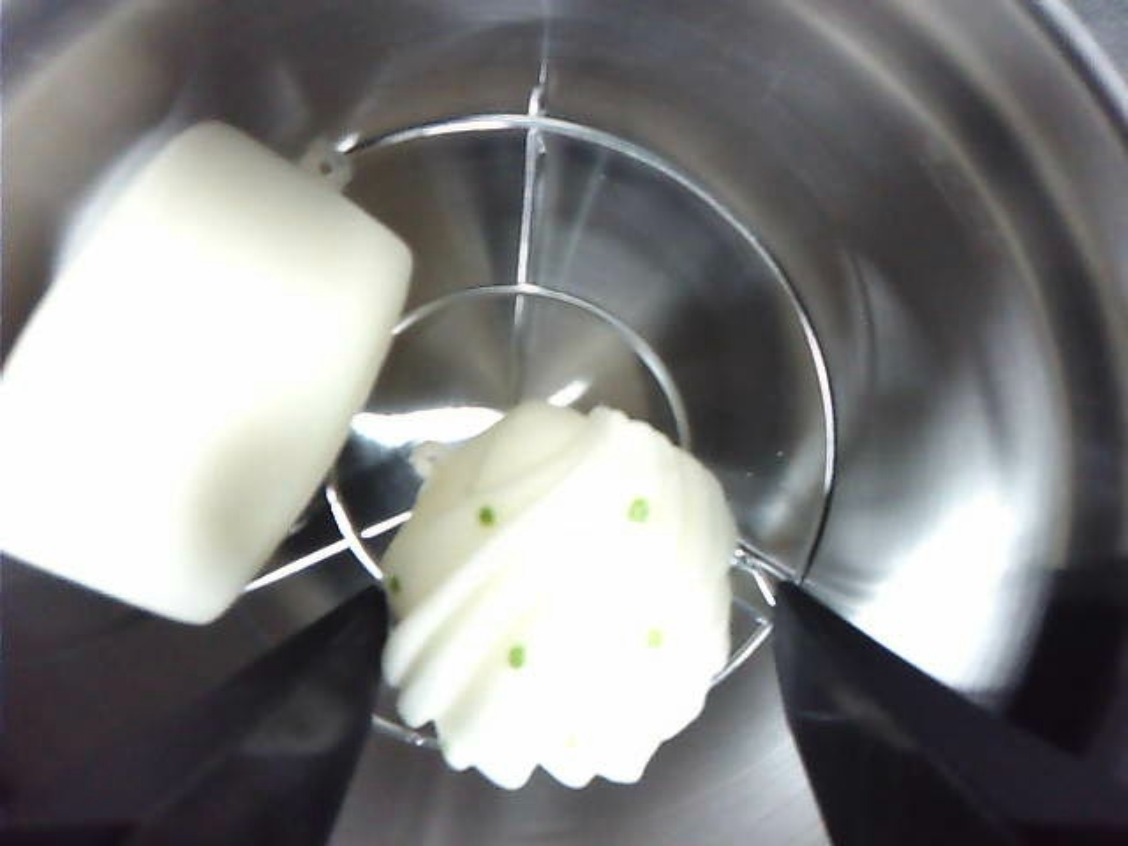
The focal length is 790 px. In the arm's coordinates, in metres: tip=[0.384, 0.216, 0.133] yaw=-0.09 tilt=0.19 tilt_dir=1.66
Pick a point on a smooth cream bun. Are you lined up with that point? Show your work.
Smooth cream bun: at (196, 371)
Where the gripper would land: (584, 611)
Error right in the picture ≈ -0.044 m
Error up in the picture ≈ 0.040 m
Picture right, in the arm's axes = (cos(yaw), sin(yaw)) = (cos(-0.09), sin(-0.09)) = (0.996, -0.090)
Picture up, in the arm's axes = (-sin(yaw), cos(yaw)) = (0.090, 0.996)
Move = error right × picture right + error up × picture up = -0.044 × (0.996, -0.090) + 0.040 × (0.090, 0.996) = (-0.040, 0.044) m
Target = tip + move = (0.384, 0.216) + (-0.040, 0.044) = (0.344, 0.260) m
Length of the move = √((-0.040)² + 0.044²) = 0.059 m
Lined up (within 0.02 m)? 0.059 ≥ 0.02, so no
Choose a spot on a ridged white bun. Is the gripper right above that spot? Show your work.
Ridged white bun: at (547, 529)
Where the gripper would land: (584, 611)
Error right in the picture ≈ -0.005 m
Error up in the picture ≈ 0.020 m
Picture right, in the arm's axes = (cos(yaw), sin(yaw)) = (cos(-0.09), sin(-0.09)) = (0.996, -0.090)
Picture up, in the arm's axes = (-sin(yaw), cos(yaw)) = (0.090, 0.996)
Move = error right × picture right + error up × picture up = -0.005 × (0.996, -0.090) + 0.020 × (0.090, 0.996) = (-0.003, 0.020) m
Target = tip + move = (0.384, 0.216) + (-0.003, 0.020) = (0.381, 0.236) m
Length of the move = √((-0.003)² + 0.020²) = 0.02022 m
Lined up (within 0.02 m)? 0.02022 ≥ 0.02, so no
